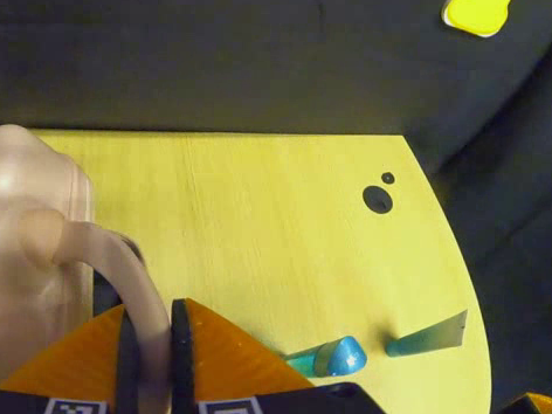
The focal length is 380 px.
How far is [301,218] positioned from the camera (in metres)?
0.519

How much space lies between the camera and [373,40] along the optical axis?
0.369m

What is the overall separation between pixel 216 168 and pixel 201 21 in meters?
0.256

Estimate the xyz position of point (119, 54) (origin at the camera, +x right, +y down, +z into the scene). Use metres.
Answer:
(-0.136, -0.155, 0.288)

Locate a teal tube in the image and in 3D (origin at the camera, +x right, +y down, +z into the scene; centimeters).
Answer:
(430, 338), at (19.0, 17.6, 38.7)

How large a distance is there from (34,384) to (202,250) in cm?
36.9

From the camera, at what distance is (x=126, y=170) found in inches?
17.56

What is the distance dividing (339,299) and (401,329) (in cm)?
11.8

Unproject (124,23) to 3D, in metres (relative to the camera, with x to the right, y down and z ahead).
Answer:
(-0.117, -0.169, 0.251)

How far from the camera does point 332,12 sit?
0.309 m

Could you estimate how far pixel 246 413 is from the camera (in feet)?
0.255

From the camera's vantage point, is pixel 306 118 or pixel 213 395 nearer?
pixel 213 395

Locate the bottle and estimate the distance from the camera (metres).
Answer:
(333, 358), 0.289 metres

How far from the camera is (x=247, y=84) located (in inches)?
15.48

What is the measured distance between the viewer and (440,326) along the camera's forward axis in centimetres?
38.2

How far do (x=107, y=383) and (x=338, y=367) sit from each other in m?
0.245

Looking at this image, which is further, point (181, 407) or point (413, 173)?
point (413, 173)

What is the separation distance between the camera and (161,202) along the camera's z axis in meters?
0.448
